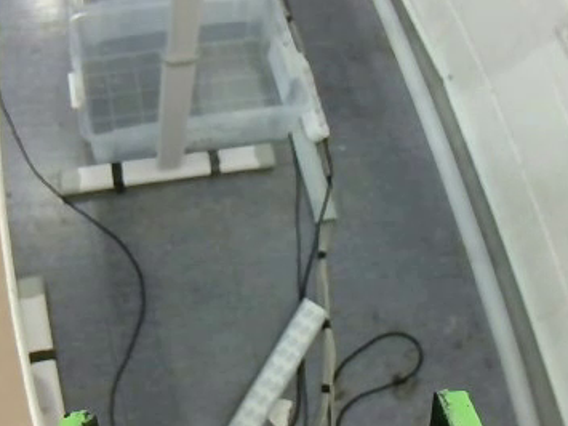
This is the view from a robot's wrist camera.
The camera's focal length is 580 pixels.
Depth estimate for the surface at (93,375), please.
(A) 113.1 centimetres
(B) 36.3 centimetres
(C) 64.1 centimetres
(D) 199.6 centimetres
A
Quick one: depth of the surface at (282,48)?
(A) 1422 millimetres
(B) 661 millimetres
A
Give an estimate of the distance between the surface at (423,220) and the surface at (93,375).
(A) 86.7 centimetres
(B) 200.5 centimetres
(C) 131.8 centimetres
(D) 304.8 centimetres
A
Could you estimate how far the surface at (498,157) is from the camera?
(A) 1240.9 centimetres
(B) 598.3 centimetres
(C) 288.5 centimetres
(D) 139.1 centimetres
D
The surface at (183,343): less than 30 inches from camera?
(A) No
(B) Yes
A
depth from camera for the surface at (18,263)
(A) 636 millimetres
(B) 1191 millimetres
B
